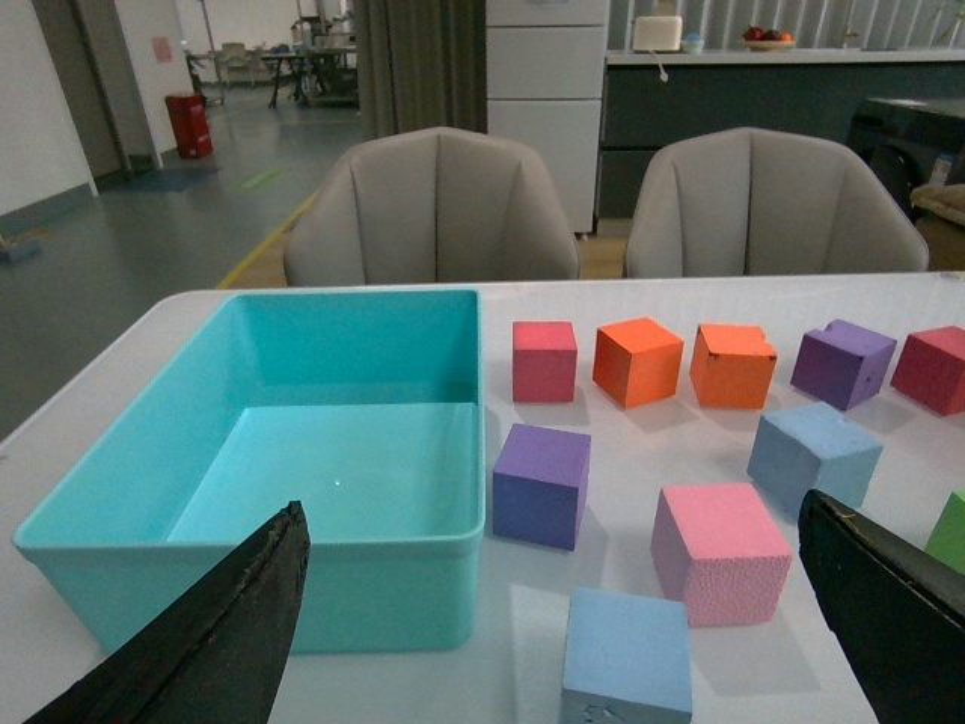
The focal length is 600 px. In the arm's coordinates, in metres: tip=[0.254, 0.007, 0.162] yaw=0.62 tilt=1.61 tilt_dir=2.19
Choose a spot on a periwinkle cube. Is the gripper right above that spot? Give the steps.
Periwinkle cube: pixel (626, 662)
Where the gripper would land: below the picture
Error right in the picture ≈ 0.065 m
Error up in the picture ≈ 0.105 m
Picture right, in the arm's axes = (cos(yaw), sin(yaw)) = (cos(0.62), sin(0.62)) = (0.814, 0.581)
Picture up, in the arm's axes = (-sin(yaw), cos(yaw)) = (-0.581, 0.814)
Move = error right × picture right + error up × picture up = 0.065 × (0.814, 0.581) + 0.105 × (-0.581, 0.814) = (-0.008, 0.123) m
New position = tip + move = (0.254, 0.007) + (-0.008, 0.123) = (0.246, 0.130) m
Distance to move = √((-0.008)² + 0.123²) = 0.123 m
Lined up (within 0.02 m)? 0.123 ≥ 0.02, so no
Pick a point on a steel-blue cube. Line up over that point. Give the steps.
Steel-blue cube: pixel (814, 457)
Where the gripper would land: below the picture
Error right in the picture ≈ 0.227 m
Error up in the picture ≈ 0.257 m
Picture right, in the arm's axes = (cos(yaw), sin(yaw)) = (cos(0.62), sin(0.62)) = (0.814, 0.581)
Picture up, in the arm's axes = (-sin(yaw), cos(yaw)) = (-0.581, 0.814)
Move = error right × picture right + error up × picture up = 0.227 × (0.814, 0.581) + 0.257 × (-0.581, 0.814) = (0.035, 0.341) m
New position = tip + move = (0.254, 0.007) + (0.035, 0.341) = (0.289, 0.348) m
Distance to move = √(0.035² + 0.341²) = 0.343 m
Lined up already (within 0.02 m)? 0.343 ≥ 0.02, so no
